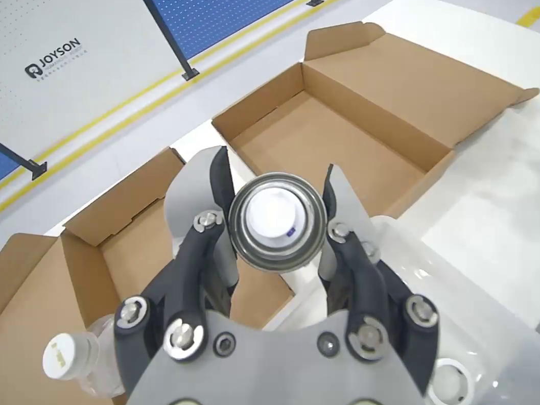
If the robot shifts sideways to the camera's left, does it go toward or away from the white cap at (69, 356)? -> toward
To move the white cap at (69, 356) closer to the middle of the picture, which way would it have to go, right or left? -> right
